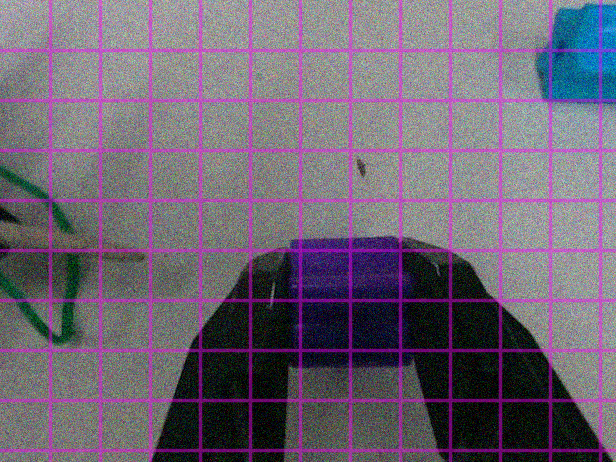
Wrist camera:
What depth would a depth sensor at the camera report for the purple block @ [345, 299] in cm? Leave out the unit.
8
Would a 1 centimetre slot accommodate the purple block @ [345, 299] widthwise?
nope
